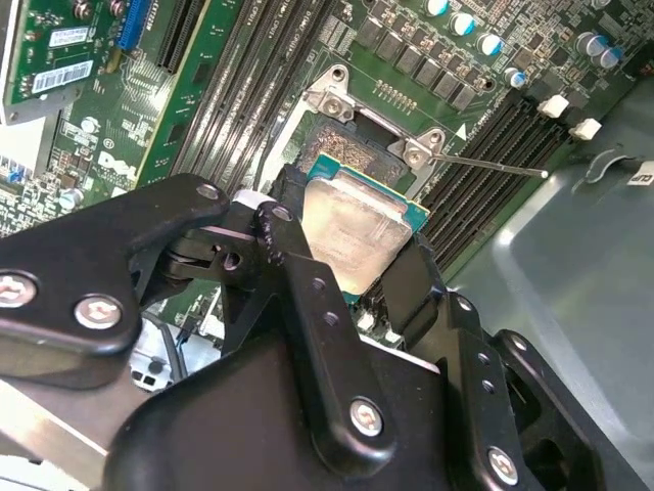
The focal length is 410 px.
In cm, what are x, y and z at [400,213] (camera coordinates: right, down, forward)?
(2.6, -1.1, 14.2)

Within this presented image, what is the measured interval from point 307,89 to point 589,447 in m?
0.166

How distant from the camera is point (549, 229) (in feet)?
0.645

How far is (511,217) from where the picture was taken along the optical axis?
0.725ft

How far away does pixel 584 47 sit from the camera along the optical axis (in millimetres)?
171

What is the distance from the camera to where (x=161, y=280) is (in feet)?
0.315

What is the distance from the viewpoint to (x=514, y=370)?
4.17 inches

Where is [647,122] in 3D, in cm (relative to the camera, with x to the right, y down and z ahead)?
(13.8, -5.2, 17.1)

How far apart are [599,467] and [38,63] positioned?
184 millimetres

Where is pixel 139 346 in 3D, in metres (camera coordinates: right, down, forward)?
(-0.138, 0.076, 0.300)

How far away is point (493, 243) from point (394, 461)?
7.22 inches

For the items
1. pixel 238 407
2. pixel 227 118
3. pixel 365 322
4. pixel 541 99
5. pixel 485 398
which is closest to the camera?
pixel 238 407

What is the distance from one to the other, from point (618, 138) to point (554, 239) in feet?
0.172

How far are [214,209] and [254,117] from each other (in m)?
0.107

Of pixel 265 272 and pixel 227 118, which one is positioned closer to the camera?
pixel 265 272

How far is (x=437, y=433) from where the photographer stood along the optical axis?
75 millimetres

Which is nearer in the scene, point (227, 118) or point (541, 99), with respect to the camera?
point (541, 99)

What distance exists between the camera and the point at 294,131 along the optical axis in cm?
19.7

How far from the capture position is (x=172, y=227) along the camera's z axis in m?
0.088

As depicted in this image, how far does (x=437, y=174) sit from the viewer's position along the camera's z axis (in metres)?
0.208

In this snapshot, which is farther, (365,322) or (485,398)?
(365,322)

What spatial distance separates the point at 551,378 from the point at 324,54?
0.152 metres

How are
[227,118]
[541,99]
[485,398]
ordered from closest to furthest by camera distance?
1. [485,398]
2. [541,99]
3. [227,118]
